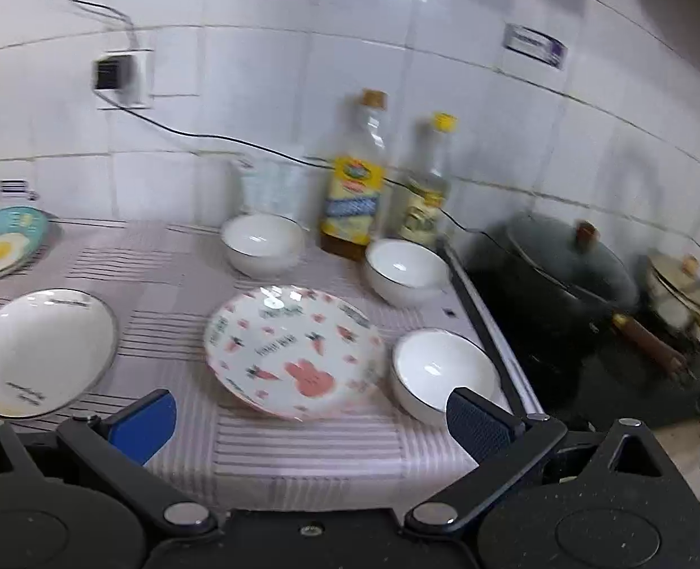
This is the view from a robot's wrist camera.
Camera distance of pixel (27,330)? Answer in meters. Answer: 0.415 meters.
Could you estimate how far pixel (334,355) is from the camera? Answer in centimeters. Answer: 48.4 centimeters.
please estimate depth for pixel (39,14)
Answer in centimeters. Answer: 39.4 centimeters.
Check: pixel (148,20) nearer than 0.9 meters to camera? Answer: Yes.
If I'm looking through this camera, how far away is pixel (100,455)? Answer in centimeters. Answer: 6.6 centimeters.
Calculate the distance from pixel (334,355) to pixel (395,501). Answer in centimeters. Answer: 18.0 centimeters.
